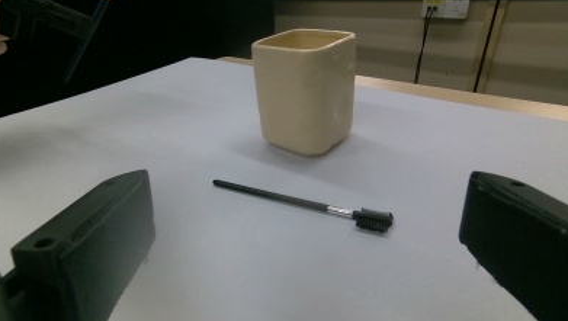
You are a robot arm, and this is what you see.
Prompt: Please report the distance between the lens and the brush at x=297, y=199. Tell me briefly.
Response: Looks like 268 mm.

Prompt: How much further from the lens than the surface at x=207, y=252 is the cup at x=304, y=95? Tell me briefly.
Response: Depth difference is 53 mm.

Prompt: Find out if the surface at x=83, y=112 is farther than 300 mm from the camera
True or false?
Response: True

